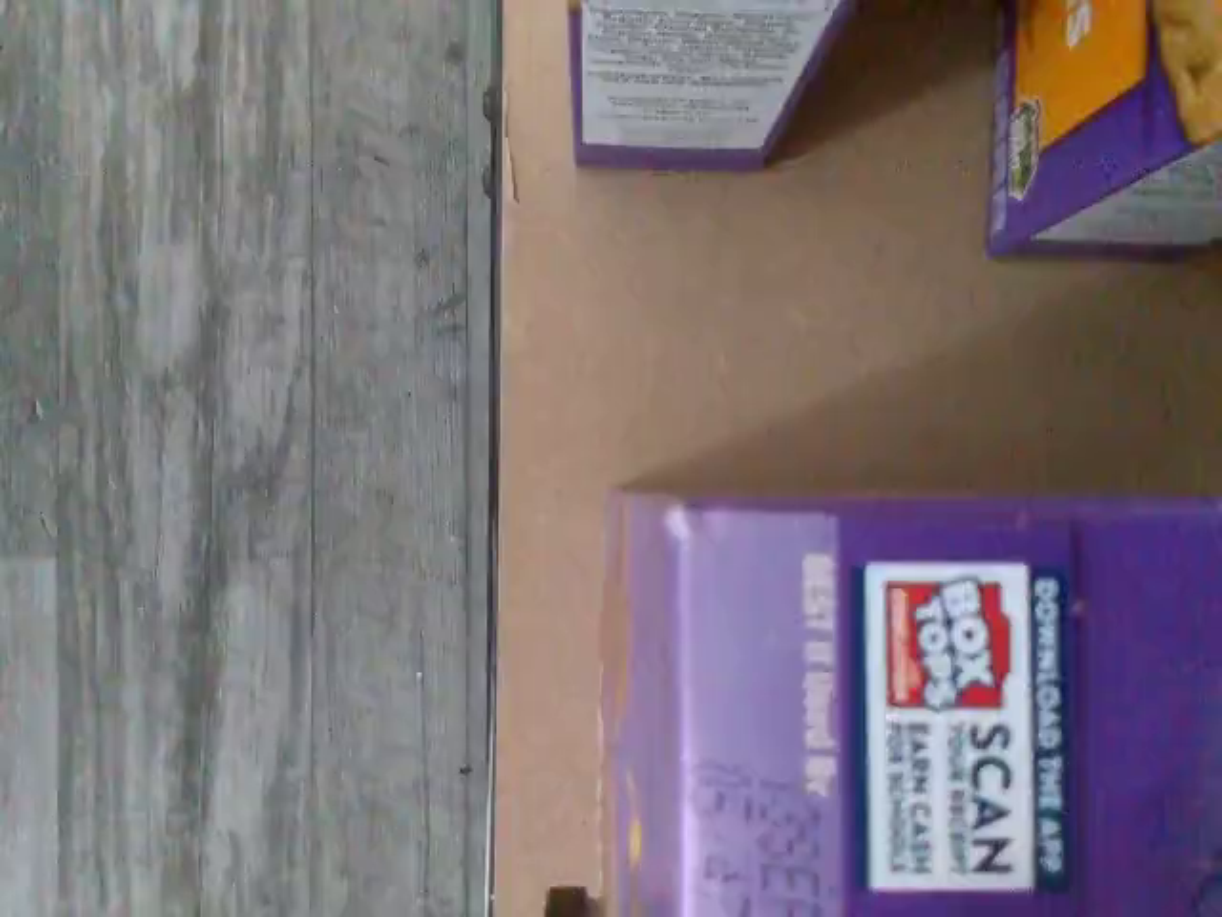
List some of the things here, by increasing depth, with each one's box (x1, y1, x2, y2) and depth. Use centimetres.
purple cardboard box: [601, 497, 1222, 917]; 8.8 cm
purple cardboard box: [989, 0, 1222, 254]; 22.4 cm
purple cardboard box: [569, 0, 855, 170]; 22.6 cm

